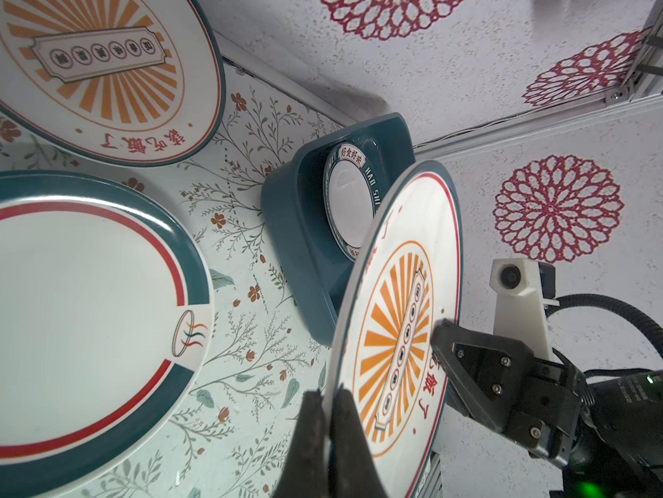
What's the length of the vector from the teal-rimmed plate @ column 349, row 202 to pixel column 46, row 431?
37.8 cm
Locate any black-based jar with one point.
No black-based jar in view
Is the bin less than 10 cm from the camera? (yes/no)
No
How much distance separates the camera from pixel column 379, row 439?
14.9 cm
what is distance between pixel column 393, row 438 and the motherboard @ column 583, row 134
Not in view
